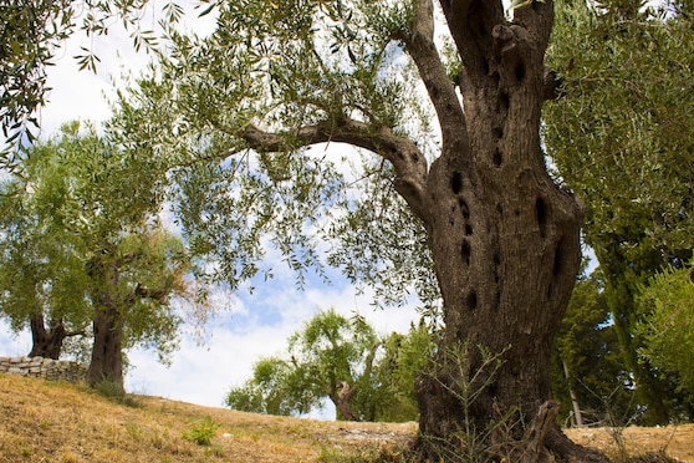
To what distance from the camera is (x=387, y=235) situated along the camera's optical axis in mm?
10329

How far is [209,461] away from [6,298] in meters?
16.9

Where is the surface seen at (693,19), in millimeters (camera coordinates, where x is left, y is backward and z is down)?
(-3630, -5789, -2223)

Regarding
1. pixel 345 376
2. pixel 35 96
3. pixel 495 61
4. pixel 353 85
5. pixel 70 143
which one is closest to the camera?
pixel 35 96

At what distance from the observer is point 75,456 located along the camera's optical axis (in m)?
7.90

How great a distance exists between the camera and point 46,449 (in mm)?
8010

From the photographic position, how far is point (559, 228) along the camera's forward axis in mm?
6267

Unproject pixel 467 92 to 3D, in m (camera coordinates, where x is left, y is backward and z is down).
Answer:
(-1.70, -7.80, -1.97)

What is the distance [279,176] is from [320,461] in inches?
181

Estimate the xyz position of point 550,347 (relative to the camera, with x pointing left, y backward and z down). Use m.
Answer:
(-2.39, -6.45, 1.37)

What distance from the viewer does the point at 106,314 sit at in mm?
19869

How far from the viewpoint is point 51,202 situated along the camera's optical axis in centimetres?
2061

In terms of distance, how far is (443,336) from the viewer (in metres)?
7.03

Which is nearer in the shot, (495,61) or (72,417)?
(495,61)

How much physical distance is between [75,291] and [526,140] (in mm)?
19076

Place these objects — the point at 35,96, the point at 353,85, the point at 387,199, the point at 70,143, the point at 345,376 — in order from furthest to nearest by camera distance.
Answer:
1. the point at 345,376
2. the point at 70,143
3. the point at 387,199
4. the point at 353,85
5. the point at 35,96

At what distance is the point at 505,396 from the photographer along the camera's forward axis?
616 centimetres

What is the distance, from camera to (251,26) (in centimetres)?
543

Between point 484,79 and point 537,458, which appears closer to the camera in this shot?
point 537,458

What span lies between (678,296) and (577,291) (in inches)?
542

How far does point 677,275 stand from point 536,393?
8.50 m

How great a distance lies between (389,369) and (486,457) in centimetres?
2323

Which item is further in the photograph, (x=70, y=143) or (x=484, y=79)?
(x=70, y=143)
